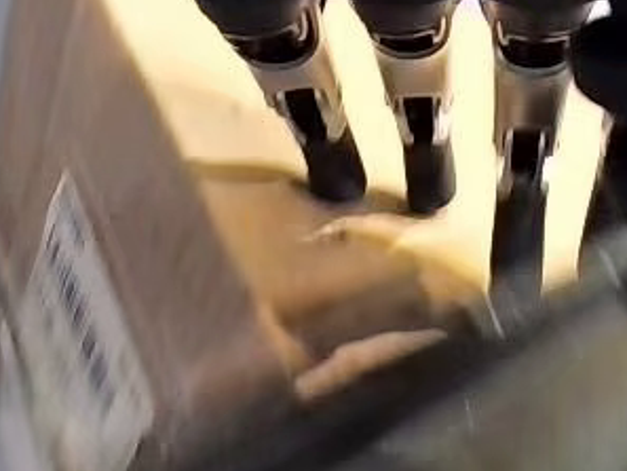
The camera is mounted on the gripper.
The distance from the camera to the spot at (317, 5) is 5.2in.
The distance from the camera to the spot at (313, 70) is 5.6in.
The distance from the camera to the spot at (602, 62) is 2.4in.
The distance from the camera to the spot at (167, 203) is 7.1in.
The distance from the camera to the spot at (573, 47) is 2.7in.
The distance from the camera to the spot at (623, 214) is 2.6in.
